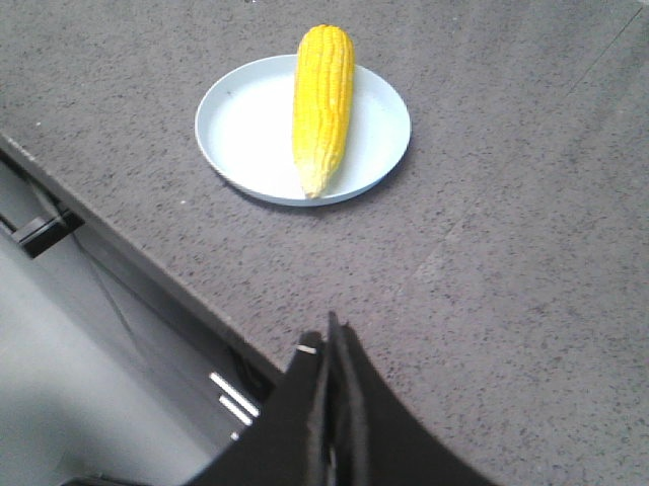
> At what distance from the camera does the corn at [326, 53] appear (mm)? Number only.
426
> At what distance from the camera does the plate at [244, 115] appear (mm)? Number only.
452
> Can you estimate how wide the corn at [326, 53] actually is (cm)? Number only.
4.8
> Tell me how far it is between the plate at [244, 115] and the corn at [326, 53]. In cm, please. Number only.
9.1
